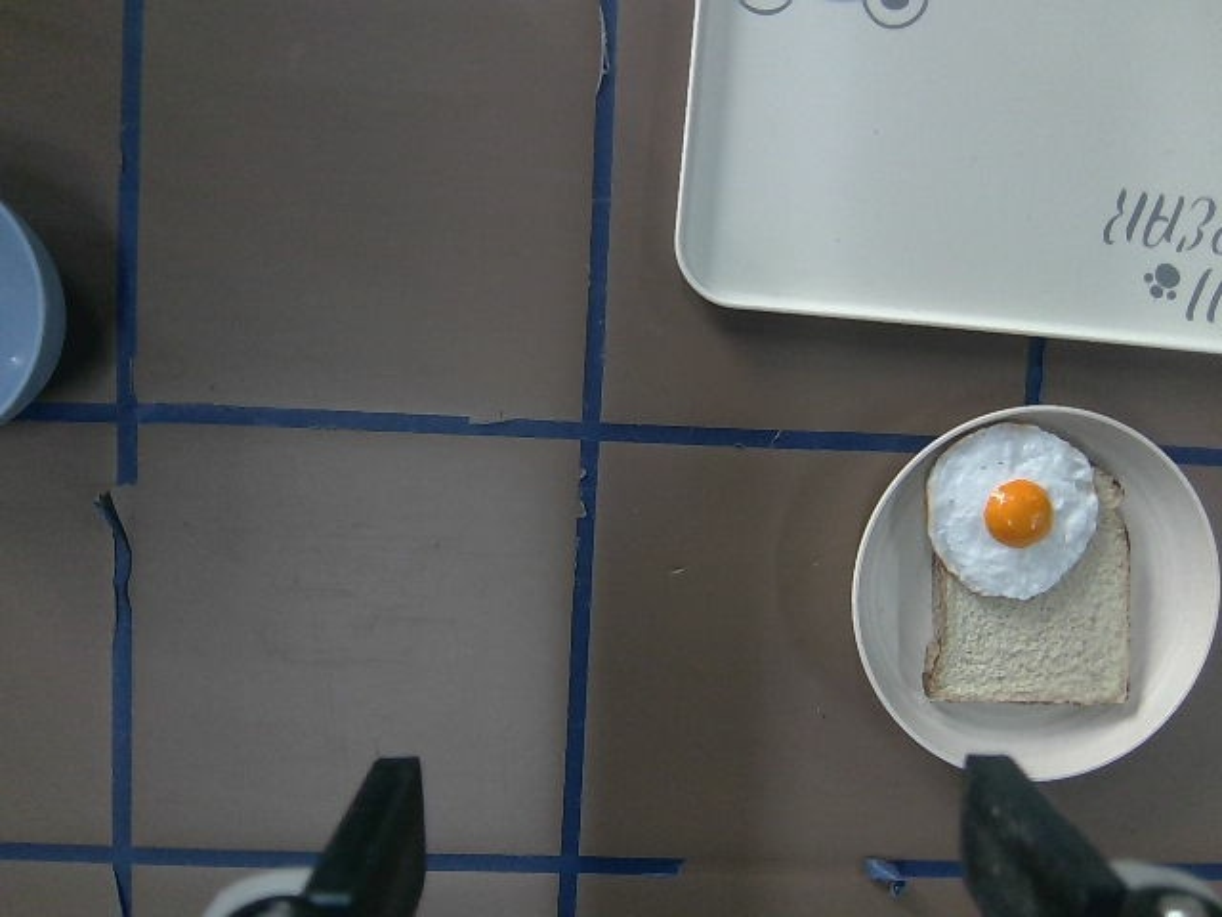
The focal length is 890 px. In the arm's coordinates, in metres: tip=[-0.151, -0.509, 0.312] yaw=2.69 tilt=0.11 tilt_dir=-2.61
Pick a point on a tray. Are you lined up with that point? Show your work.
Tray: pixel (957, 163)
Going straight down, the gripper lands at: (608, 557)
Error right in the image: about 0.189 m
Error up in the image: about 0.206 m
Image right, in the arm's axes = (cos(yaw), sin(yaw)) = (cos(2.69), sin(2.69)) = (-0.900, 0.436)
Image up, in the arm's axes = (-sin(yaw), cos(yaw)) = (-0.436, -0.900)
Move = error right * image right + error up * image up = 0.189 * (-0.900, 0.436) + 0.206 * (-0.436, -0.900) = (-0.260, -0.103) m
Goal = tip + move = (-0.151, -0.509) + (-0.260, -0.103) = (-0.411, -0.612) m
Length of the move = sqrt((-0.260)^2 + (-0.103)^2) = 0.280 m
Lined up (within 0.02 m)? 0.280 >= 0.02, so no
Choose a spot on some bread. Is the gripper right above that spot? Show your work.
Bread: pixel (1054, 648)
Going straight down, the gripper lands at: (608, 557)
Error right in the image: about 0.236 m
Error up in the image: about -0.052 m
Image right, in the arm's axes = (cos(yaw), sin(yaw)) = (cos(2.69), sin(2.69)) = (-0.900, 0.436)
Image up, in the arm's axes = (-sin(yaw), cos(yaw)) = (-0.436, -0.900)
Move = error right * image right + error up * image up = 0.236 * (-0.900, 0.436) + (-0.052) * (-0.436, -0.900) = (-0.190, 0.150) m
Goal = tip + move = (-0.151, -0.509) + (-0.190, 0.150) = (-0.341, -0.359) m
Length of the move = sqrt((-0.190)^2 + 0.150^2) = 0.242 m
Lined up (within 0.02 m)? 0.242 >= 0.02, so no
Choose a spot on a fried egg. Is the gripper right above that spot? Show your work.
Fried egg: pixel (1012, 501)
Going straight down, the gripper lands at: (608, 557)
Error right in the image: about 0.204 m
Error up in the image: about 0.028 m
Image right, in the arm's axes = (cos(yaw), sin(yaw)) = (cos(2.69), sin(2.69)) = (-0.900, 0.436)
Image up, in the arm's axes = (-sin(yaw), cos(yaw)) = (-0.436, -0.900)
Move = error right * image right + error up * image up = 0.204 * (-0.900, 0.436) + 0.028 * (-0.436, -0.900) = (-0.196, 0.064) m
Goal = tip + move = (-0.151, -0.509) + (-0.196, 0.064) = (-0.347, -0.445) m
Length of the move = sqrt((-0.196)^2 + 0.064^2) = 0.206 m
Lined up (within 0.02 m)? 0.206 >= 0.02, so no
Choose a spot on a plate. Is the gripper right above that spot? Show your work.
Plate: pixel (1058, 740)
Going straight down, the gripper lands at: (608, 557)
Error right in the image: about 0.242 m
Error up in the image: about -0.104 m
Image right, in the arm's axes = (cos(yaw), sin(yaw)) = (cos(2.69), sin(2.69)) = (-0.900, 0.436)
Image up, in the arm's axes = (-sin(yaw), cos(yaw)) = (-0.436, -0.900)
Move = error right * image right + error up * image up = 0.242 * (-0.900, 0.436) + (-0.104) * (-0.436, -0.900) = (-0.172, 0.199) m
Goal = tip + move = (-0.151, -0.509) + (-0.172, 0.199) = (-0.323, -0.310) m
Length of the move = sqrt((-0.172)^2 + 0.199^2) = 0.263 m
Lined up (within 0.02 m)? 0.263 >= 0.02, so no
